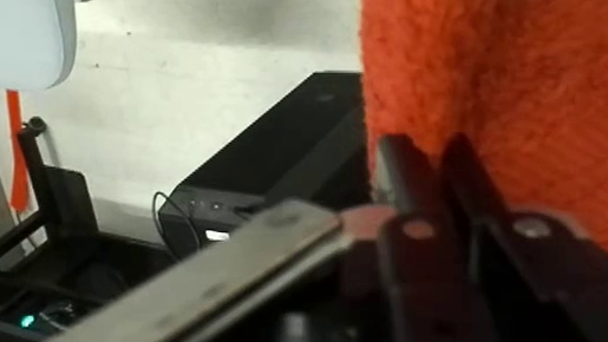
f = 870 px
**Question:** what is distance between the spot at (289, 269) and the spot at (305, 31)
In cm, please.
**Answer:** That's roughly 145.7 centimeters.

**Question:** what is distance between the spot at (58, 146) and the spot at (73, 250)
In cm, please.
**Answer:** That's roughly 25.4 centimeters.

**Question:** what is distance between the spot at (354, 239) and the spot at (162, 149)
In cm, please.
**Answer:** That's roughly 180.5 centimeters.

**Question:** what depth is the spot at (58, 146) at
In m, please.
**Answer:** The camera is 2.099 meters from the spot at (58, 146).

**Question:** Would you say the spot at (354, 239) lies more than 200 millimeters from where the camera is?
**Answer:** No.

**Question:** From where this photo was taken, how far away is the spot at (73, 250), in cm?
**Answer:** Looks like 209.0 centimeters.

